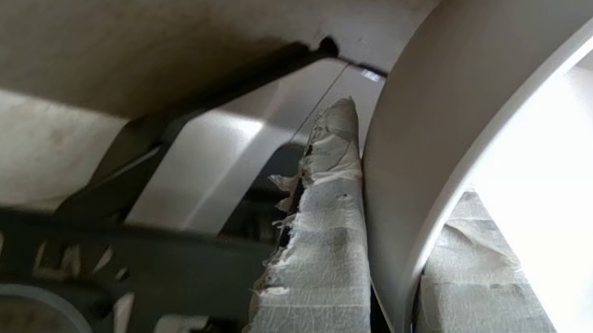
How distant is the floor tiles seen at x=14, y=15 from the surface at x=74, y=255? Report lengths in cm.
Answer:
Around 45.2cm, point to point.
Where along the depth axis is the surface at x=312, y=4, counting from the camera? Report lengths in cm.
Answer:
73.5cm, roughly.
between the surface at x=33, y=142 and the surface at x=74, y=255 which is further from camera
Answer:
The surface at x=33, y=142 sits farther back.
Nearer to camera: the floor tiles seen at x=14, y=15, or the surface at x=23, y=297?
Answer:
Going with the surface at x=23, y=297.
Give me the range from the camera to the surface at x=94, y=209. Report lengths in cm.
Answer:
Roughly 52.0cm from the viewpoint.
